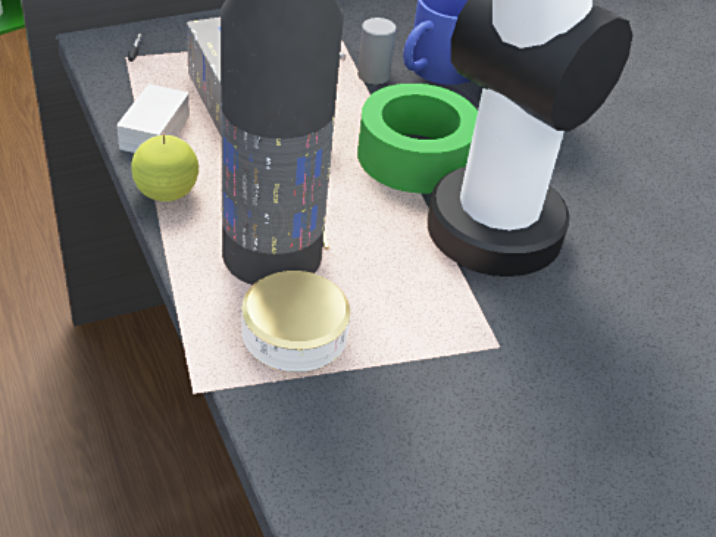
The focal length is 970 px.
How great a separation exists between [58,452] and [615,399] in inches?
38.89

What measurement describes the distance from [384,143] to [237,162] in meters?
0.20

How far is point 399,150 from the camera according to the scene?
2.942 feet

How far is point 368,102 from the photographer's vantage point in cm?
94.4

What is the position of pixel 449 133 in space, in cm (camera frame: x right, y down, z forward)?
(9.0, -13.4, 97.1)

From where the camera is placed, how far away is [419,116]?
980 millimetres

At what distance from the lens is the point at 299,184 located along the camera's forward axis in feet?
2.44

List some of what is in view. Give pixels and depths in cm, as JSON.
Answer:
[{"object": "bottle", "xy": [278, 103], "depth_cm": 68.8}, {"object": "block", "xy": [153, 116], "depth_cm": 93.0}, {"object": "can", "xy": [294, 321], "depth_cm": 74.2}]

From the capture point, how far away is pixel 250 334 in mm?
740

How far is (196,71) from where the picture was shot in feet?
3.29

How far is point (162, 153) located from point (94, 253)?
2.551 feet

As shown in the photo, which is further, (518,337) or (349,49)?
(349,49)

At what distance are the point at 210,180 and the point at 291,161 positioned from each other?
208 mm

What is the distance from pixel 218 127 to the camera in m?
0.96

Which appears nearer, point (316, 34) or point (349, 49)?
point (316, 34)

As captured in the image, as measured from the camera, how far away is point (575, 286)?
33.55 inches

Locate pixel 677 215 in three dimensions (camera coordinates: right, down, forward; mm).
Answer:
(298, -50, 936)
